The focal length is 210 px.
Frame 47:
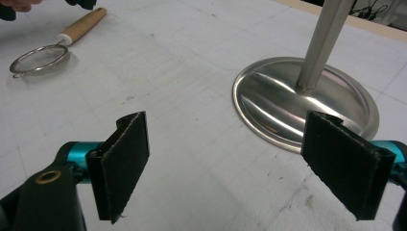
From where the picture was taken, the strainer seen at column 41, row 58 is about 30.4 centimetres away.
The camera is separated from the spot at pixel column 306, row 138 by 10.5 centimetres.
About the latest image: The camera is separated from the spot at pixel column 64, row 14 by 40.5 centimetres.
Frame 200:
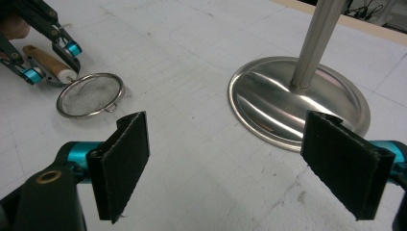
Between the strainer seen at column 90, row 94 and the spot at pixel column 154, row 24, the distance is 18.1 centimetres.
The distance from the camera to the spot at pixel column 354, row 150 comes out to 7.1 centimetres.
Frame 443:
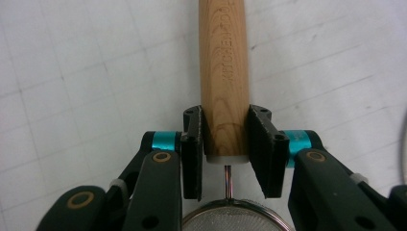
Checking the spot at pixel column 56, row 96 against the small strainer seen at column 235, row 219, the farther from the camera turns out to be the spot at pixel column 56, row 96.
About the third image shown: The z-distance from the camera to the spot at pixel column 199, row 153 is 6.8 centimetres.
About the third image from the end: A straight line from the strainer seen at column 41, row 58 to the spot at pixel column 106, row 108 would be 16.9 centimetres long.
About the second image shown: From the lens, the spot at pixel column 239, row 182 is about 17.0 centimetres away.
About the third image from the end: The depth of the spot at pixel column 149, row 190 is 16.7 centimetres.
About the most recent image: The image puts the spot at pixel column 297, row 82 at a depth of 12.0 centimetres.
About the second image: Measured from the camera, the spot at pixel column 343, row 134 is 7.6 centimetres away.
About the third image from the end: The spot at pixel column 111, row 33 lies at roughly 34.6 centimetres from the camera.
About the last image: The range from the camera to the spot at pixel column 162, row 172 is 5.7 centimetres.
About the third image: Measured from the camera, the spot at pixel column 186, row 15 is 12.3 centimetres away.
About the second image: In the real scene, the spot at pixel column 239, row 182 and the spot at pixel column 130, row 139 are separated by 11.4 centimetres, point to point.
